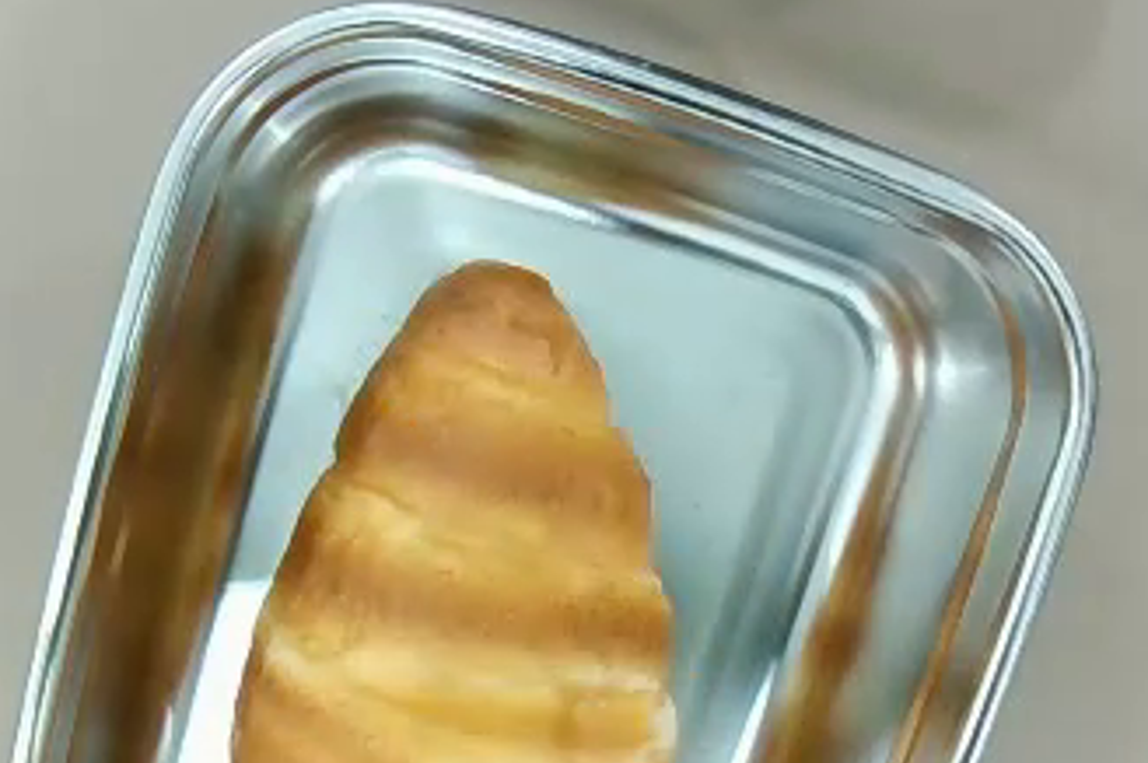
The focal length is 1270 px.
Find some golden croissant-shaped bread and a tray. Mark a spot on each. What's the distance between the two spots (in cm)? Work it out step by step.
Golden croissant-shaped bread: at (449, 708), depth ≈ 17.8 cm
Tray: at (848, 365), depth ≈ 20.8 cm
Offset in the image plane ≈ 8.4 cm
Depth offset = 20.8 - 17.8 = 3.0 cm
Total distance = √(offset in the image plane² + depth offset²) = √(8.4² + 3.0²) = 8.9 cm
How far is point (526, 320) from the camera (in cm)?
18.8
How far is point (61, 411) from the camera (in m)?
0.212
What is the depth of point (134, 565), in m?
0.180
